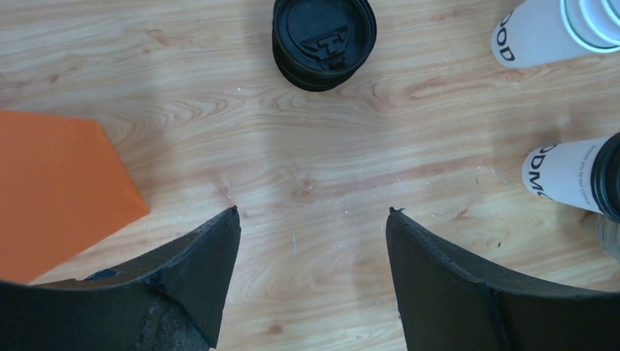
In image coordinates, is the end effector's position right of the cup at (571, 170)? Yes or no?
No
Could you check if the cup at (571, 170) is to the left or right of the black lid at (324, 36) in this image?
right
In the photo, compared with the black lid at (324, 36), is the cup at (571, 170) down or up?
down
